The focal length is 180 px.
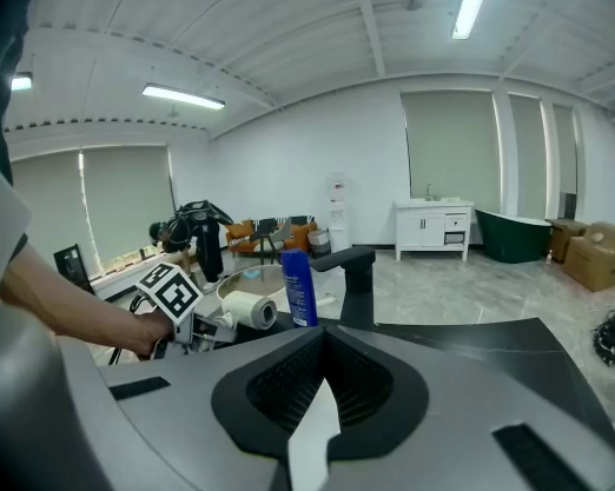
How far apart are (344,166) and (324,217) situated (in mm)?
932

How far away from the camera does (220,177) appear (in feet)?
12.39

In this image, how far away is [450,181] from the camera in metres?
2.10

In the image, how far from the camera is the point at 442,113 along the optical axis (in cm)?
182.2

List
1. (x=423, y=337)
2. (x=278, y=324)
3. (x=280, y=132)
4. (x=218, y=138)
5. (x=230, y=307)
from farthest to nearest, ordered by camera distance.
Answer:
(x=218, y=138) → (x=280, y=132) → (x=278, y=324) → (x=230, y=307) → (x=423, y=337)

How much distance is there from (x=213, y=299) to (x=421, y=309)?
2.27 meters

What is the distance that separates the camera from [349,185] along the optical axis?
274.4 cm

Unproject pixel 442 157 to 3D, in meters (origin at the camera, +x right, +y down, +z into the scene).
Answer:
(2.008, -1.339, 2.043)

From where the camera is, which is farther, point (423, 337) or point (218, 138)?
point (218, 138)

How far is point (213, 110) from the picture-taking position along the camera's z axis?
2652 millimetres

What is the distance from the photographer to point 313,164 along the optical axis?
2866 mm

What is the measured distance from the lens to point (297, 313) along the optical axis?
1.126 ft

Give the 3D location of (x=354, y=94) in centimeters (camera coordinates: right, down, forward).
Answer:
(67.8, -241.3, 223.3)

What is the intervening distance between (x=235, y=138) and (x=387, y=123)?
9.874ft

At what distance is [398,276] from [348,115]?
254.3cm

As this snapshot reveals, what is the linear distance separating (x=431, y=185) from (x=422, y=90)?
153.2cm

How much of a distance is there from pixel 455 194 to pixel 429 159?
27.15 inches

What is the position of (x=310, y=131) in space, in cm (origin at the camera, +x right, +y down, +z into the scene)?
(0.9, -194.5, 270.8)

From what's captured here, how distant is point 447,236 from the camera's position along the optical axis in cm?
194.8

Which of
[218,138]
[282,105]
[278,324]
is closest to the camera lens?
[278,324]

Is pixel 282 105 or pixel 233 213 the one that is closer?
pixel 282 105

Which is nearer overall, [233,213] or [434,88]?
[434,88]

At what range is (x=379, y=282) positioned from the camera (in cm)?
195.2
